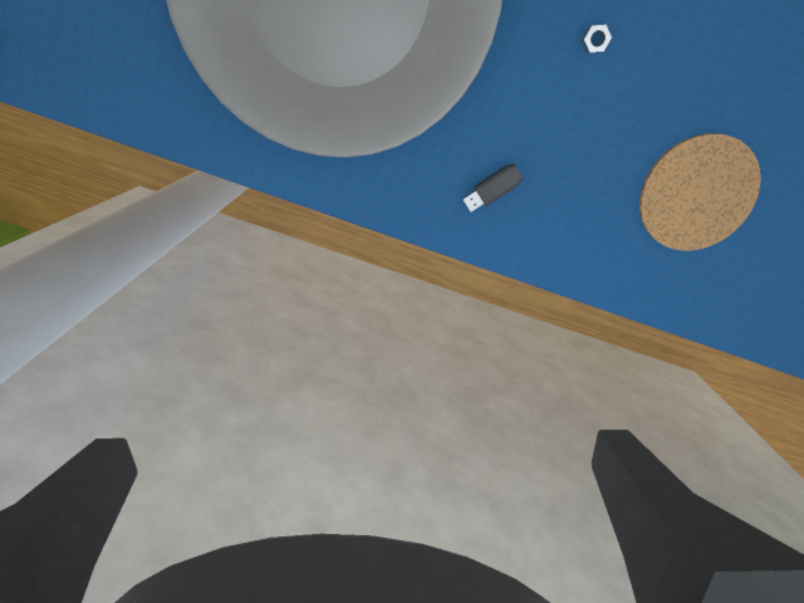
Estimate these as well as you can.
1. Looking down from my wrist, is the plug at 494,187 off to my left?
nope
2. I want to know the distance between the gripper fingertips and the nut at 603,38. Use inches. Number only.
13.7
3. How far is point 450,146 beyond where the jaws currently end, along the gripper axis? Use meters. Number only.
0.302
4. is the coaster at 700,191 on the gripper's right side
yep
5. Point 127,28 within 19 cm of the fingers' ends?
nope
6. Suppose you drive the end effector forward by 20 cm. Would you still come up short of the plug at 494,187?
yep
